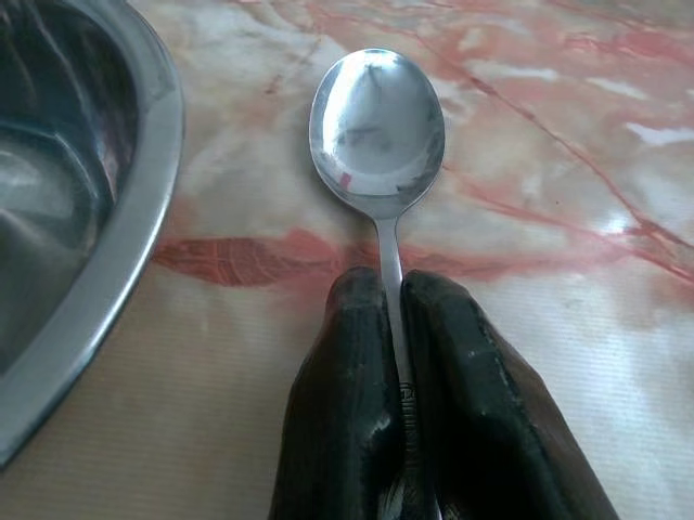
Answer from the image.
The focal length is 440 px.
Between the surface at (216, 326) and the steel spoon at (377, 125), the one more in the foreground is the surface at (216, 326).
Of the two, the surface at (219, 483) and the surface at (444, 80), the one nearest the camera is the surface at (219, 483).
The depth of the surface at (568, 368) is 10.4 centimetres.
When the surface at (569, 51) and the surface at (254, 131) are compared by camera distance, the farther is the surface at (569, 51).
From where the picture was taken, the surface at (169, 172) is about 7.0 centimetres away.
